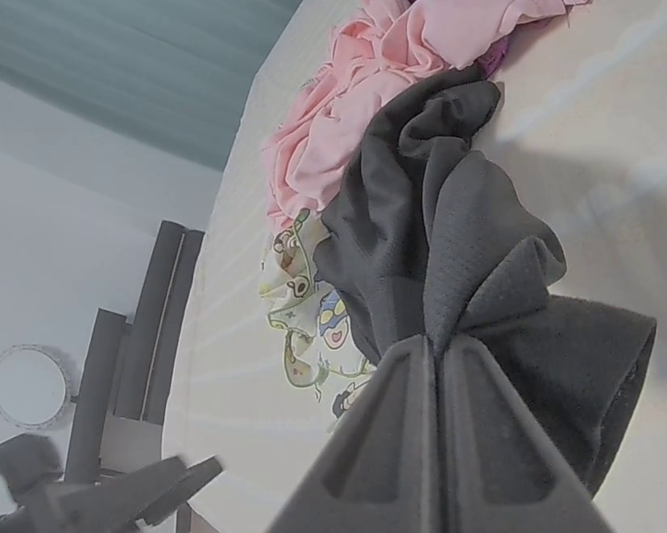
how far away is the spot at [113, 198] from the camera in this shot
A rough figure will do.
257 centimetres
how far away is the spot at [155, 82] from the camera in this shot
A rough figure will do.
219 centimetres
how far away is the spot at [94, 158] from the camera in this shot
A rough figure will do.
254 centimetres
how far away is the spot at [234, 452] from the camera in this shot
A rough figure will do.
61 centimetres
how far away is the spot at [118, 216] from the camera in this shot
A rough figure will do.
270 centimetres
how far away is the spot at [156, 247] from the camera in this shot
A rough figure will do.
265 centimetres
